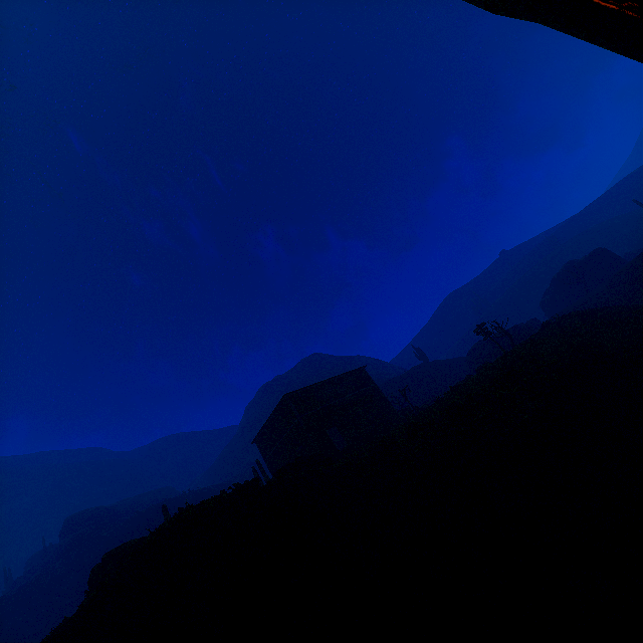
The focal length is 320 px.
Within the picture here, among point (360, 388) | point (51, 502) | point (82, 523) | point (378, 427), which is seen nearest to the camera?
point (378, 427)

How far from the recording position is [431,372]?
4838 centimetres

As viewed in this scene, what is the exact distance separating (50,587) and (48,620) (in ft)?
13.9

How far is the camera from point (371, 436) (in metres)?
23.5

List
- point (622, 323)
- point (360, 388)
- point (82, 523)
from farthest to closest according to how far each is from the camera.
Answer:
point (82, 523) > point (360, 388) > point (622, 323)

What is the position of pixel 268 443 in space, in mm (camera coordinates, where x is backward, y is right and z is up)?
(-29062, -4768, -11035)

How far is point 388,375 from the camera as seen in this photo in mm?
64188

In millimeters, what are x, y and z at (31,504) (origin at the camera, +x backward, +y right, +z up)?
(-74250, -66941, -42346)

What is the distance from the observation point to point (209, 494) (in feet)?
159

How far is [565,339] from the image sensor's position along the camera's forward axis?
19.3m

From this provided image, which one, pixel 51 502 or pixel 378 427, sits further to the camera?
pixel 51 502

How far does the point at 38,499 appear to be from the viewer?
76.1 m

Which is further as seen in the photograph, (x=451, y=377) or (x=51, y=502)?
(x=51, y=502)

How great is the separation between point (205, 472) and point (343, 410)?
61965 mm

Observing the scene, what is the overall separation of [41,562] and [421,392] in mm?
60409

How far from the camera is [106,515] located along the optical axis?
4972 cm

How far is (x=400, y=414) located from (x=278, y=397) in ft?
142

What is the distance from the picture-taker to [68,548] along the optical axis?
43.7m

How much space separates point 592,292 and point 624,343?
93.7ft

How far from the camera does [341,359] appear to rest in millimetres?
76250

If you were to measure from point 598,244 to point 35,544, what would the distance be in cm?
12117

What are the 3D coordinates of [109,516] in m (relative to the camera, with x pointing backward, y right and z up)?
(-49.84, -32.94, -30.30)

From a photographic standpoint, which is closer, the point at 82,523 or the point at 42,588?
the point at 42,588
